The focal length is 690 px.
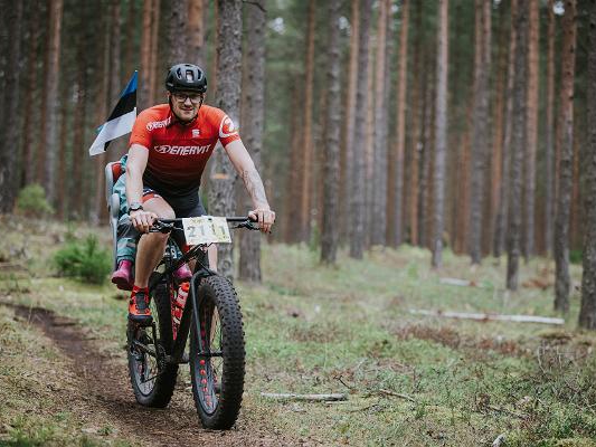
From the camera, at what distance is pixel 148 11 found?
2361 centimetres

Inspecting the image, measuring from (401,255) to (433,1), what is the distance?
41.9ft

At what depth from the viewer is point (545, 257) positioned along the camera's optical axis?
34480 millimetres

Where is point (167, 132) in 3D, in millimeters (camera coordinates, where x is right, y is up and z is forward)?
(-1093, 761, 5781)

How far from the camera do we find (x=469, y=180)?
38.7m

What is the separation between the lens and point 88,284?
1288 centimetres

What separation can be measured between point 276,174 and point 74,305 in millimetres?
45295

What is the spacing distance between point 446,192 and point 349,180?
32.2m

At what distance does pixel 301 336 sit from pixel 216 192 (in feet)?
10.5

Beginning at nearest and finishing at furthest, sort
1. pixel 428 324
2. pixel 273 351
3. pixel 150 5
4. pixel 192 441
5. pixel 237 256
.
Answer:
pixel 192 441, pixel 273 351, pixel 428 324, pixel 237 256, pixel 150 5

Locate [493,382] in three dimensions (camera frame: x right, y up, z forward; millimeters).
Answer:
(2109, -1717, 7395)

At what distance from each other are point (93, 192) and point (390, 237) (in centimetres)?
2268

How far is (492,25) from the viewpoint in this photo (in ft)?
112

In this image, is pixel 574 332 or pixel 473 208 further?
pixel 473 208

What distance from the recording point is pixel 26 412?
5129mm

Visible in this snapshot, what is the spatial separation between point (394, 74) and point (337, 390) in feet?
123

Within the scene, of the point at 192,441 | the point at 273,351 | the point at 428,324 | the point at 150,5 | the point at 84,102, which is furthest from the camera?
the point at 84,102

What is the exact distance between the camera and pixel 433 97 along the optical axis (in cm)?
3713

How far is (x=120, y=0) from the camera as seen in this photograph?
1022 inches

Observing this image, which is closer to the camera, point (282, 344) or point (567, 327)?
point (282, 344)

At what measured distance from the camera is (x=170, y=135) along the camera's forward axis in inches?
228

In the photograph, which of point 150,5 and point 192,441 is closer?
point 192,441

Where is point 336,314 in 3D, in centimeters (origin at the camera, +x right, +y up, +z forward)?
(69, -165, 1249)
